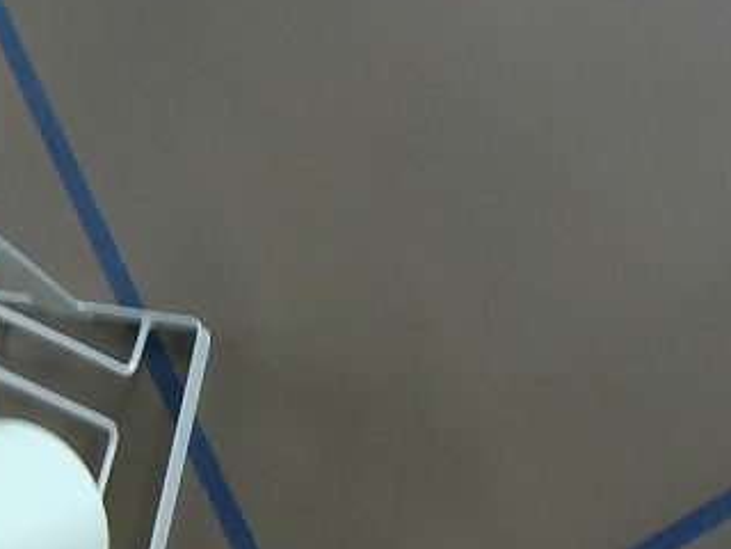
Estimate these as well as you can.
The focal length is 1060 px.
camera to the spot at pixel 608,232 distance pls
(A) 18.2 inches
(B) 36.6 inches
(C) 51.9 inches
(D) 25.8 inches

(A) 18.2 inches

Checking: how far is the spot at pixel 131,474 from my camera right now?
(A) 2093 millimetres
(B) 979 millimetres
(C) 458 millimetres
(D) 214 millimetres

(C) 458 millimetres

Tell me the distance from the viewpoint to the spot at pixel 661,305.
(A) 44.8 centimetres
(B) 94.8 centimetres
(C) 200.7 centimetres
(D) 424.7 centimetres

(A) 44.8 centimetres

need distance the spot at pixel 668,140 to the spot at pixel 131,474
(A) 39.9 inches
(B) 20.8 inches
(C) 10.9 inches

(C) 10.9 inches

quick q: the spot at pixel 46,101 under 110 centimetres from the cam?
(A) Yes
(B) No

(A) Yes

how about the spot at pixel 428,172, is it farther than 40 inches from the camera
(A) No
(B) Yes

(A) No

